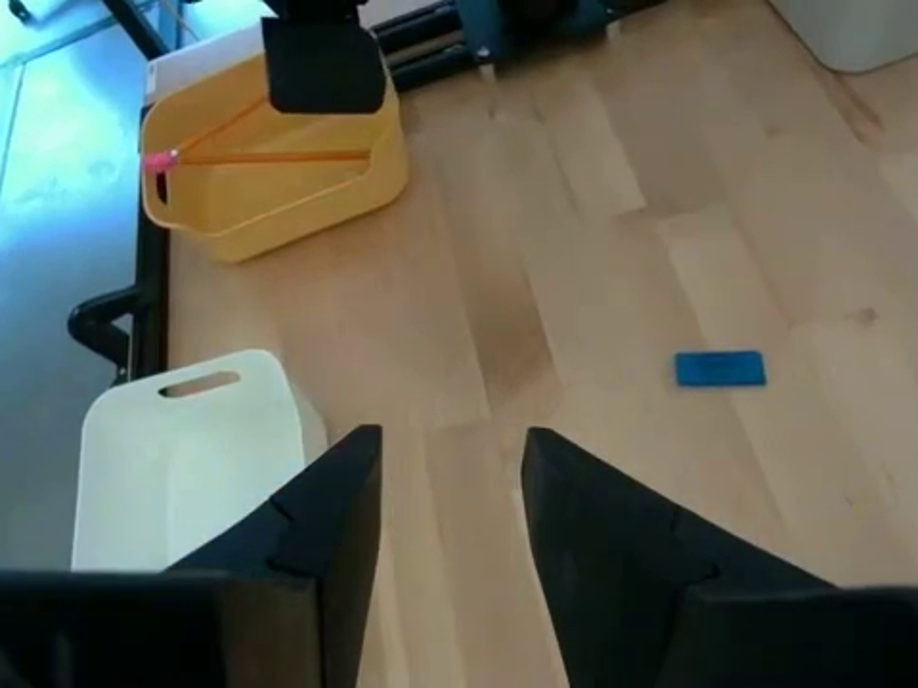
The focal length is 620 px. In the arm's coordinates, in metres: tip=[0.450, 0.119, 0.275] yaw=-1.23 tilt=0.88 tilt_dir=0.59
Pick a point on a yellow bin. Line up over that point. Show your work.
Yellow bin: pixel (261, 220)
Spot straight below the gripper: (563, 611)
Gap right in the image: about -0.185 m
Gap up in the image: about 0.274 m
Image right, in the arm's axes = (cos(yaw), sin(yaw)) = (cos(-1.23), sin(-1.23)) = (0.334, -0.942)
Image up, in the arm's axes = (-sin(yaw), cos(yaw)) = (0.942, 0.334)
Move = gap right * image right + gap up * image up = -0.185 * (0.334, -0.942) + 0.274 * (0.942, 0.334) = (0.196, 0.266) m
Goal = tip + move = (0.450, 0.119) + (0.196, 0.266) = (0.646, 0.385) m
Length of the move = sqrt(0.196^2 + 0.266^2) = 0.330 m
Lined up already (within 0.02 m)? 0.330 >= 0.02, so no
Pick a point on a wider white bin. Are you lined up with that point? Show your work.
Wider white bin: pixel (188, 457)
Spot straight below the gripper: (563, 611)
Gap right in the image: about -0.252 m
Gap up in the image: about 0.110 m
Image right, in the arm's axes = (cos(yaw), sin(yaw)) = (cos(-1.23), sin(-1.23)) = (0.334, -0.942)
Image up, in the arm's axes = (-sin(yaw), cos(yaw)) = (0.942, 0.334)
Move = gap right * image right + gap up * image up = -0.252 * (0.334, -0.942) + 0.110 * (0.942, 0.334) = (0.019, 0.274) m
Goal = tip + move = (0.450, 0.119) + (0.019, 0.274) = (0.469, 0.393) m
Length of the move = sqrt(0.019^2 + 0.274^2) = 0.275 m
Lined up (within 0.02 m)? 0.275 >= 0.02, so no
